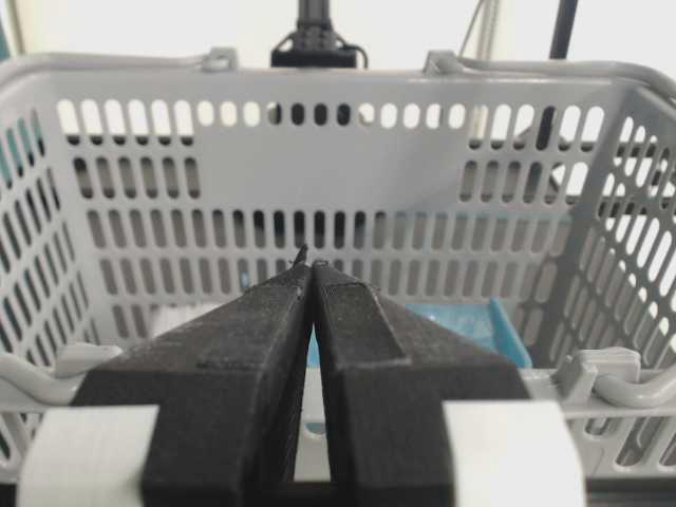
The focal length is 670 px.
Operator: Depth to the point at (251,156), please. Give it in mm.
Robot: 490
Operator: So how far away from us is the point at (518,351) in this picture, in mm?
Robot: 437
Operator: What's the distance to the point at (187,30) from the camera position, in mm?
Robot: 1079
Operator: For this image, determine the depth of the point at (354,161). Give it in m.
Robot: 0.496
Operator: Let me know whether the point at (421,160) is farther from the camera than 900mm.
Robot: No
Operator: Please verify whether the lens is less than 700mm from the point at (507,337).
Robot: Yes
